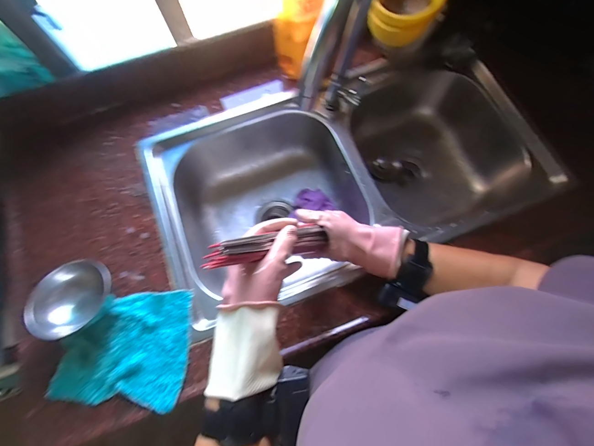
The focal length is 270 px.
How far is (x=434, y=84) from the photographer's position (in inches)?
23.02

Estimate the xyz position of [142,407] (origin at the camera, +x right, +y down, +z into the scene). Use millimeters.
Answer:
(-227, 272, 397)

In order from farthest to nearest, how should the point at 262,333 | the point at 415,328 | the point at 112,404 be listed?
the point at 112,404 → the point at 262,333 → the point at 415,328

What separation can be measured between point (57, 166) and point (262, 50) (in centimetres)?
46.8

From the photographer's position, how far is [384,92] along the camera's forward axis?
65.2 centimetres

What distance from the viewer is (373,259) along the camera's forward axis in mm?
390

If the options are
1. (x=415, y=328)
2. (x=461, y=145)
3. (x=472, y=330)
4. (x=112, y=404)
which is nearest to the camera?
(x=472, y=330)

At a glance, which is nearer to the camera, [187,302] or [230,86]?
[187,302]

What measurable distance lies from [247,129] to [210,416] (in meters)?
0.55

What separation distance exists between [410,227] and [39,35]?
0.72 m

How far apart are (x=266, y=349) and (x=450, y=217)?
48.3 centimetres

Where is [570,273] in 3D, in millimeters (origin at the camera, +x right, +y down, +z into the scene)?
(280, 52, 276)

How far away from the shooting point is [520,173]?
49.3 cm

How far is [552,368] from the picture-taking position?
0.16 metres

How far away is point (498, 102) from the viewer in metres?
0.55

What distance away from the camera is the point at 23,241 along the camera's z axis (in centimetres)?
47.1

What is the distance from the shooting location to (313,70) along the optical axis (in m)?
0.26

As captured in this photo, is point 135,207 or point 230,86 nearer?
point 135,207

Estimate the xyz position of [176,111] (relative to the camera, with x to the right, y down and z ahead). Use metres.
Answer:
(-0.245, -0.227, 0.547)

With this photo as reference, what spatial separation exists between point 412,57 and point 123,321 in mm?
703

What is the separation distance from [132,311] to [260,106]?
0.41 metres

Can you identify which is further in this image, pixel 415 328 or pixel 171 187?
pixel 171 187

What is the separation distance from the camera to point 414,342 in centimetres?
22.1
